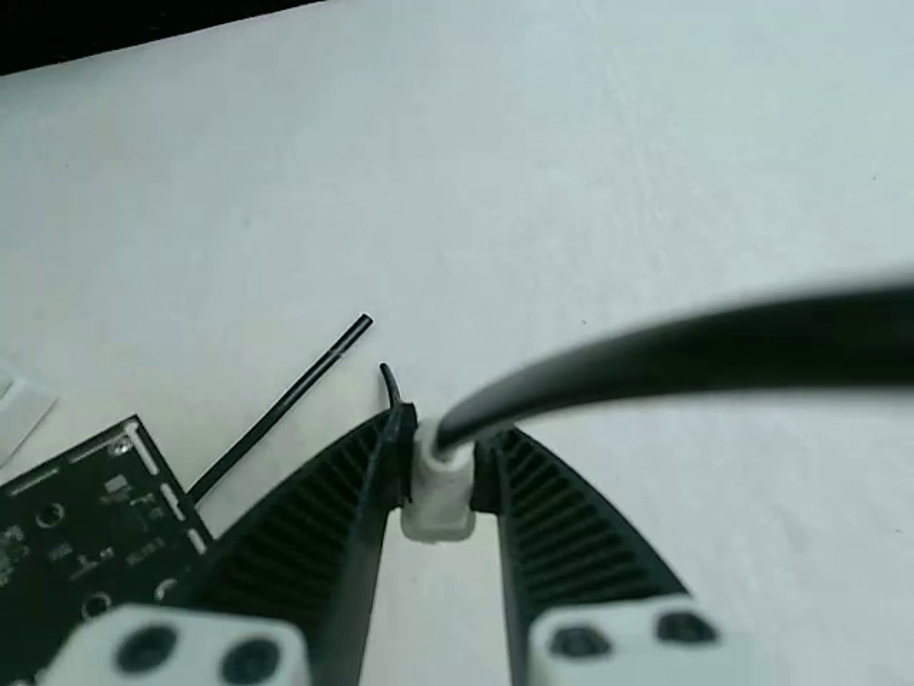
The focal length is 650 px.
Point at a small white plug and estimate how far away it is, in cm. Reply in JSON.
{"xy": [436, 493], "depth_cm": 12.0}
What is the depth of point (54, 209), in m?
0.32
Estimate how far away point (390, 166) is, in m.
0.29
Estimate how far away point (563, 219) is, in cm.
26.4
